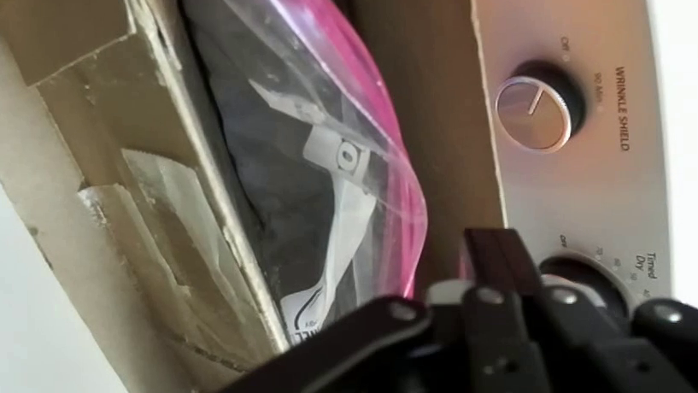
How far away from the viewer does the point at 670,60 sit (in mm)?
299

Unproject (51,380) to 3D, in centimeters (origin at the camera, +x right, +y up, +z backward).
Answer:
(-23.1, -14.3, -49.5)

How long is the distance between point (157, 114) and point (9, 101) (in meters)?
0.083

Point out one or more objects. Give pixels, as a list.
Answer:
- bag (378, 99)

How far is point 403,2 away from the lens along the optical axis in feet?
0.789

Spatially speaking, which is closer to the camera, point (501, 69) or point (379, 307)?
point (379, 307)

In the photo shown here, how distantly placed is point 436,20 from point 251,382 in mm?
166

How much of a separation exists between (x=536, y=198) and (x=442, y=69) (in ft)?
0.605

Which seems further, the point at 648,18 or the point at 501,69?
the point at 501,69

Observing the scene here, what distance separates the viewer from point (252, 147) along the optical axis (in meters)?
0.398

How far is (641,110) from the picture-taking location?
0.318 meters

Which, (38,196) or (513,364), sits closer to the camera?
(513,364)

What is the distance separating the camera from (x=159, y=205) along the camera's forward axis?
251 mm

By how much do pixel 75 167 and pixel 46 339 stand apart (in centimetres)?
25.3

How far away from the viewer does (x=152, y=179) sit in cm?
24.2

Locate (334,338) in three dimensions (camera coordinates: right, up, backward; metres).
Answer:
(-0.003, -0.025, -0.111)

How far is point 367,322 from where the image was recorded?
0.116 m

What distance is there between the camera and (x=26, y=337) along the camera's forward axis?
0.474 meters
